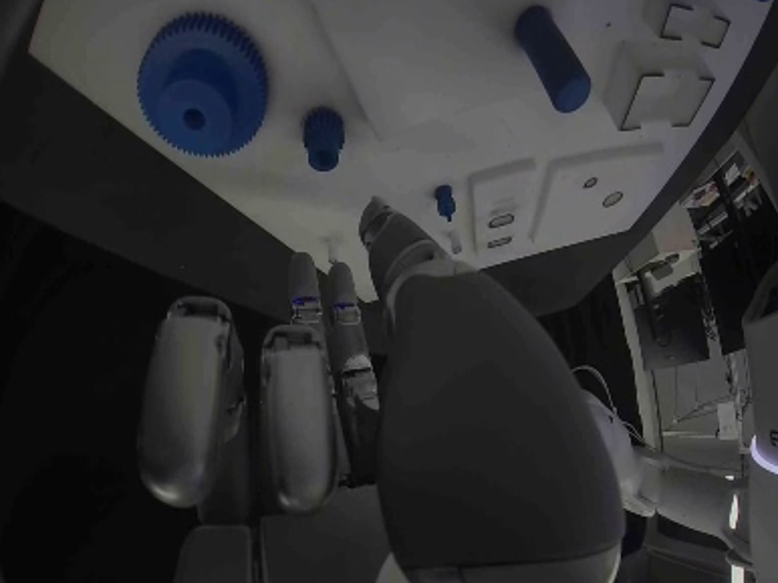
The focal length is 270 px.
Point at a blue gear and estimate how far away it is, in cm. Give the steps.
Position in the image: (323, 128)
Edges: (324, 107), (324, 170)
Size in pixels = 170 - 107 = 63 px
True size: about 2.7 cm
Distance from the camera = focal length * true size / size in pixels = 270 * 2.7 / 63 = 11.6 cm
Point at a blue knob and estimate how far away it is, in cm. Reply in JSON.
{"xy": [555, 61], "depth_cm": 6.9}
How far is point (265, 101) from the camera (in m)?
0.099
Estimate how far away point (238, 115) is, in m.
0.097
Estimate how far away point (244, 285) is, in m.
0.279
